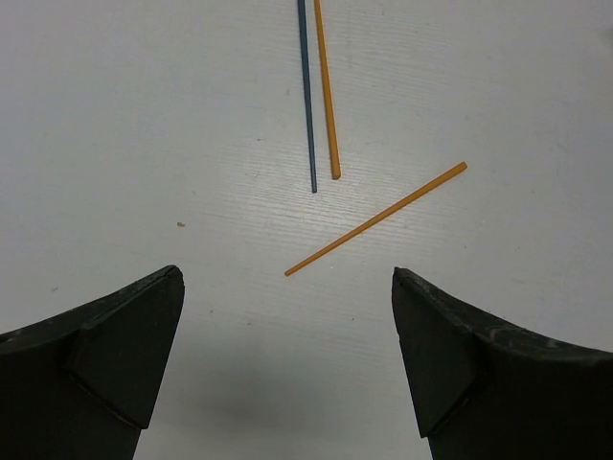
the spot at (208, 36) depth estimate:
13.5 inches
Euclidean distance the spot at (20, 290) to the thin blue stick at (306, 96):
11.8 inches
camera-to-desk at (114, 115) distance:
13.1 inches
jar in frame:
N
range the spot at (369, 211) to the spot at (163, 252):
7.2 inches
